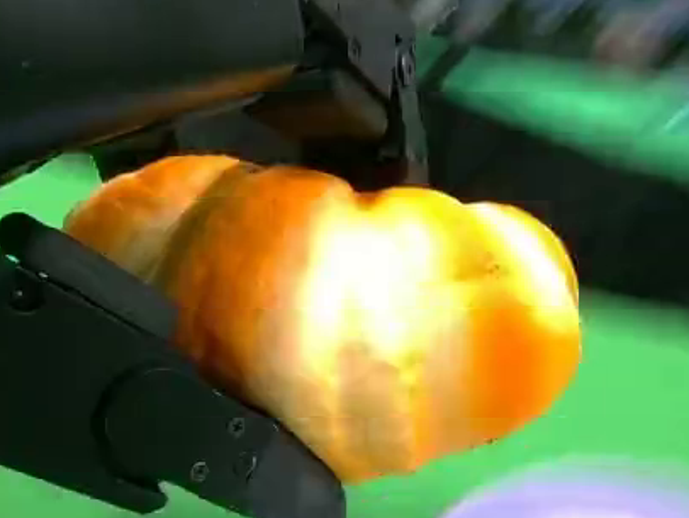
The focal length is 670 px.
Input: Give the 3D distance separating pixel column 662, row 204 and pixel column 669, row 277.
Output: 85 millimetres
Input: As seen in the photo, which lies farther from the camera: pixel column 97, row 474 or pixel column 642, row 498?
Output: Pixel column 642, row 498
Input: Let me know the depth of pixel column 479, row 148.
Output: 794 millimetres
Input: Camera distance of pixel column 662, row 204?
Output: 754 millimetres
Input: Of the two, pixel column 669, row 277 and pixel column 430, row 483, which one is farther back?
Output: Pixel column 669, row 277
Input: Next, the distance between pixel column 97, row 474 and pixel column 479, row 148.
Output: 752 millimetres
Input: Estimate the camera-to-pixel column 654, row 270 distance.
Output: 773 millimetres
